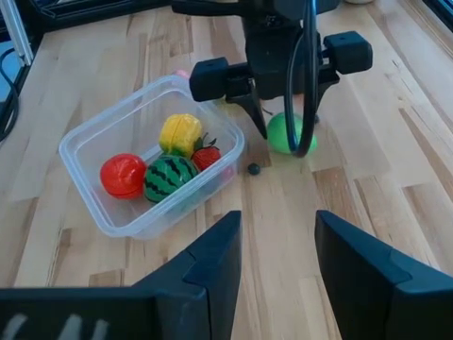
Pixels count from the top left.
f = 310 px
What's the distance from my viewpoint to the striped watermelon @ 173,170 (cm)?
Roughly 33.5 centimetres.
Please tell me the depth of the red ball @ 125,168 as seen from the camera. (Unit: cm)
Roughly 34.4 centimetres.
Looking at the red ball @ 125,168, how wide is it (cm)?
Roughly 4.7 centimetres.
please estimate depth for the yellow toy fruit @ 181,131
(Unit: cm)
Roughly 37.7 centimetres.
